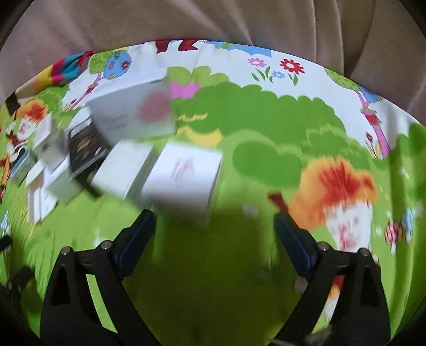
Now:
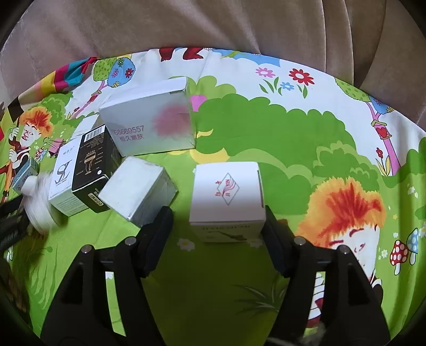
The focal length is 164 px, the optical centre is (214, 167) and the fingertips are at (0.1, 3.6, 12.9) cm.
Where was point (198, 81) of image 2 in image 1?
[193, 71]
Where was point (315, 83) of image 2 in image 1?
[305, 72]
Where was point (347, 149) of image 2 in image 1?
[336, 132]
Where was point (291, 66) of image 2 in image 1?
[282, 56]
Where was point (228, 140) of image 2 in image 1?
[222, 122]
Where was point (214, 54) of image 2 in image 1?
[209, 45]
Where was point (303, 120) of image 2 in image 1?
[293, 105]
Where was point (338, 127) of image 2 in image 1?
[327, 112]
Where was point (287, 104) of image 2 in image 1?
[278, 91]
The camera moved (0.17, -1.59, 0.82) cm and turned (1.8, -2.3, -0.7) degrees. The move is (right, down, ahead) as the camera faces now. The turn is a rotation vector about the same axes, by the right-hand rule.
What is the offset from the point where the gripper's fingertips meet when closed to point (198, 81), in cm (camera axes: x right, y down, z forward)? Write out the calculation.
Match in image 1: (193, 71)
Lens distortion: too large to triangulate
Depth ≈ 24.2 cm
Right of the camera ≈ -2.7 cm
Down from the camera ≈ -14.0 cm
From the fingertips = (right, down, depth) − fingertips = (-2.7, -14.0, 24.2) − (0.1, 3.6, 12.9) = (-2.8, -17.6, 11.3) cm
Is that point where the fingertips would close? no
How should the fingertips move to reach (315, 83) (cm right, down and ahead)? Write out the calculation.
Match in image 1: (305, 72)
Lens distortion: too large to triangulate
Depth ≈ 20.0 cm
Right of the camera ≈ 16.1 cm
Down from the camera ≈ -13.4 cm
From the fingertips = (right, down, depth) − fingertips = (16.1, -13.4, 20.0) − (0.1, 3.6, 12.9) = (16.0, -17.0, 7.1) cm
Is that point where the fingertips would close? no
